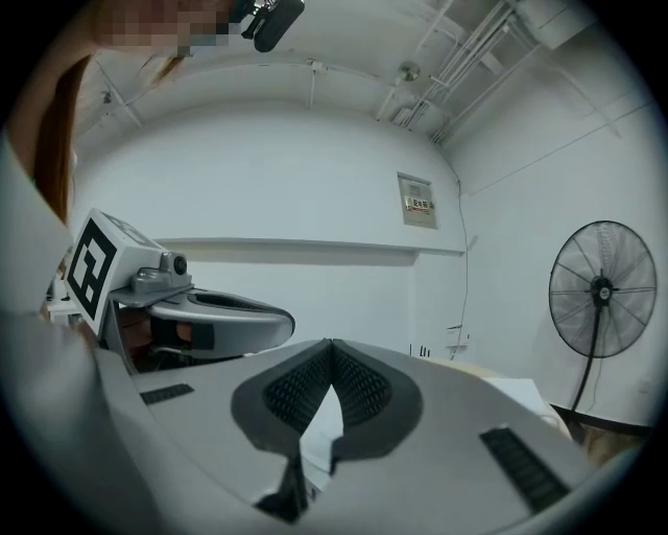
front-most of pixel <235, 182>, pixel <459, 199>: Pixel <235, 182>
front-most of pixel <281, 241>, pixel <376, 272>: Pixel <281, 241>
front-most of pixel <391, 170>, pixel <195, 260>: Pixel <195, 260>
